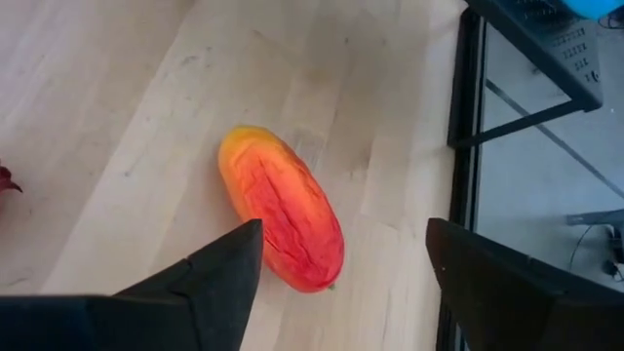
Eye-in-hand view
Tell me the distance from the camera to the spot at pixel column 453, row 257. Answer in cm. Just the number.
8.8
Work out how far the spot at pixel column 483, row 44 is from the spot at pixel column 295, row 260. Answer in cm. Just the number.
38.2
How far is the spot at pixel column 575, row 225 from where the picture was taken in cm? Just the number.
221.7
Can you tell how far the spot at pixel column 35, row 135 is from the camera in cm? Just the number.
17.5
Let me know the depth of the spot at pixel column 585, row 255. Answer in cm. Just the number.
224.2
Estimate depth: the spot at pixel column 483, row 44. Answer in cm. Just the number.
39.8
